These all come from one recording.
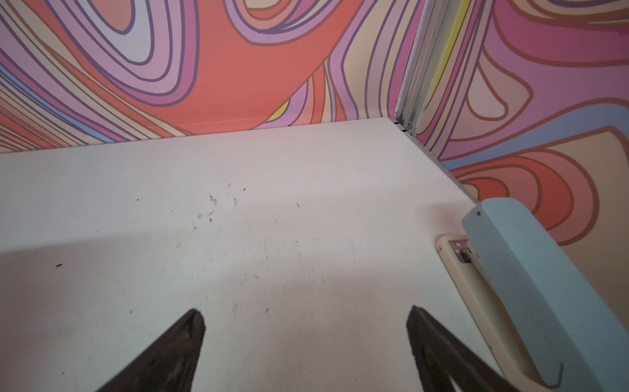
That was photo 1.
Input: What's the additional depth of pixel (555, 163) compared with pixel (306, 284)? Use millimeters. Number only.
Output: 44
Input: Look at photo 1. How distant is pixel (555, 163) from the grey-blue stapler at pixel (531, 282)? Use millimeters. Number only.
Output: 186
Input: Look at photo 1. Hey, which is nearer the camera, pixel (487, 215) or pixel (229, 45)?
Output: pixel (487, 215)
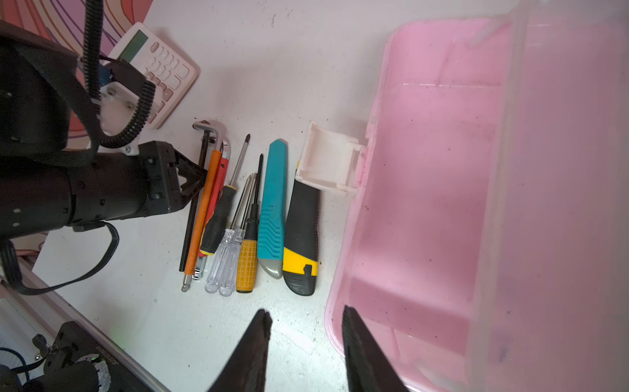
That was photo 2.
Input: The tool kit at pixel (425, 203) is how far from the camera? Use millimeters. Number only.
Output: 224
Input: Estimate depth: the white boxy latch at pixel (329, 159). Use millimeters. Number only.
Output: 189
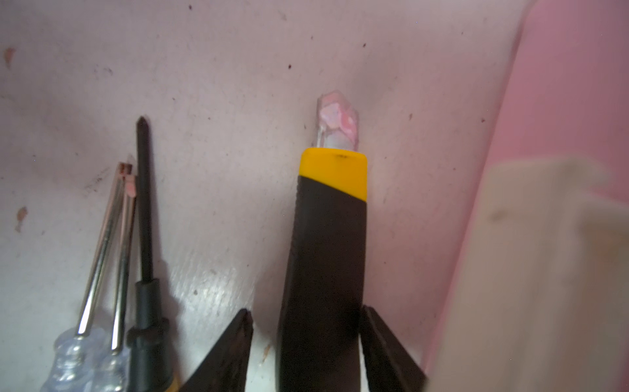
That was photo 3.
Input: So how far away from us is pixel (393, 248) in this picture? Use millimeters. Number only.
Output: 107
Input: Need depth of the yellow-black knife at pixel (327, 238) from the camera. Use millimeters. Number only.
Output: 89
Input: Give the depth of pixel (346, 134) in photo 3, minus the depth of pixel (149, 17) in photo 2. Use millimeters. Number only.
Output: -347
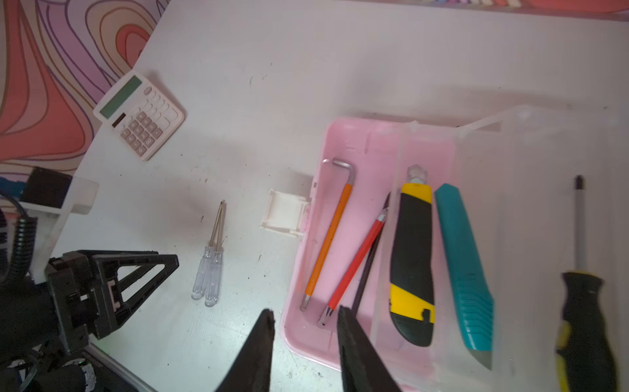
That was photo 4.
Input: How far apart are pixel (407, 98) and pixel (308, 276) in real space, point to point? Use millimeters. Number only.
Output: 309
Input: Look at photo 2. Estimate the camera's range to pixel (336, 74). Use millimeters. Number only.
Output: 291
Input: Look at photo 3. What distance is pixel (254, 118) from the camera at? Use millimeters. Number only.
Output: 99
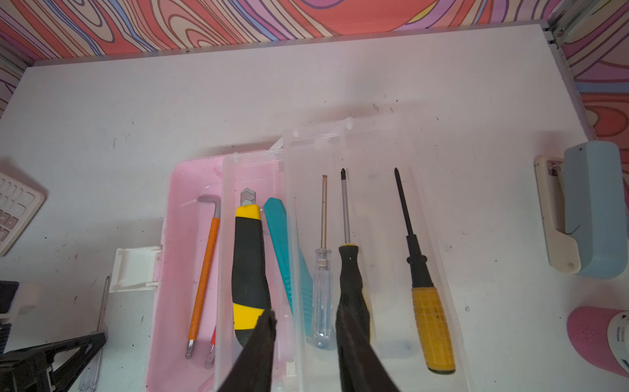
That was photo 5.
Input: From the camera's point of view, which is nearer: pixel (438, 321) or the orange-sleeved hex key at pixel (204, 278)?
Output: pixel (438, 321)
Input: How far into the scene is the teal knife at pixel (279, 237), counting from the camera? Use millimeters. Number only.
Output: 247
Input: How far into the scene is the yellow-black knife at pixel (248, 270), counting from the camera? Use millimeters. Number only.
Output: 235
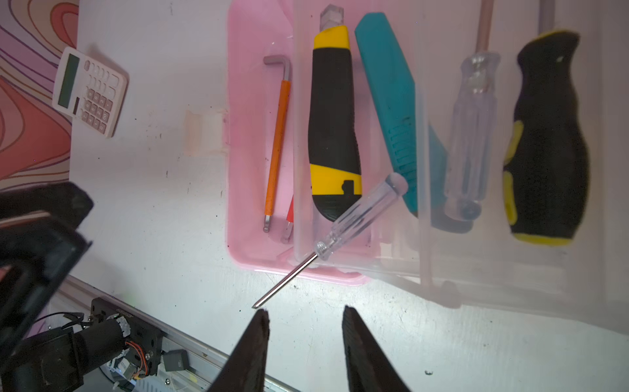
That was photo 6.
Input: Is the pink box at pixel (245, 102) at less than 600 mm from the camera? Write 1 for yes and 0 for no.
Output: 1
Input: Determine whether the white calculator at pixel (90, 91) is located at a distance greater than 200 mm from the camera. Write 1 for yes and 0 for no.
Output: 1
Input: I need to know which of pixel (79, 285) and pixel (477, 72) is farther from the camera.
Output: pixel (79, 285)
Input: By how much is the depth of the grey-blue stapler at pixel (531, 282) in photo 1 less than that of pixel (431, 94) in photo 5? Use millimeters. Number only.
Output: 252
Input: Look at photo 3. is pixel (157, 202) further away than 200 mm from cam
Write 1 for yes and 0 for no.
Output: 0
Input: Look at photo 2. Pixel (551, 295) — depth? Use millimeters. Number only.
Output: 183
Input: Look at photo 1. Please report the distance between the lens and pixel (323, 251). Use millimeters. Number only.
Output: 213
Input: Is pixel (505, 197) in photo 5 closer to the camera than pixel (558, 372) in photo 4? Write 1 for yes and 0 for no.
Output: 0
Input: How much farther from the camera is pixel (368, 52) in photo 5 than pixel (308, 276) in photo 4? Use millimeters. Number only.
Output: 114
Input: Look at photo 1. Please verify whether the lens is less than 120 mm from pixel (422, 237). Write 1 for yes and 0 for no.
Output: 0
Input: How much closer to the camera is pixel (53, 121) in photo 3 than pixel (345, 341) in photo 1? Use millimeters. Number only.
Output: 66
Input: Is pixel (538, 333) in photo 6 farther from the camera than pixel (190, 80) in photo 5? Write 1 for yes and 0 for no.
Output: 0
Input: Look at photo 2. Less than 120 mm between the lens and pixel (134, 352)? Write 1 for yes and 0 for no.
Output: 0
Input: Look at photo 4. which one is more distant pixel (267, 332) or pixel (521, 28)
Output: pixel (521, 28)
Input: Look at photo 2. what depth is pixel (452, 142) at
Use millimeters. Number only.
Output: 228
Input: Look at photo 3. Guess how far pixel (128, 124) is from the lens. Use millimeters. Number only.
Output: 96
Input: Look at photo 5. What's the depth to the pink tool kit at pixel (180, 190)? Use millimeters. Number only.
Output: 323
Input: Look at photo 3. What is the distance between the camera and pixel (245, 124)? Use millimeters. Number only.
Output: 99
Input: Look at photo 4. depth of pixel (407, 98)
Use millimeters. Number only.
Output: 359
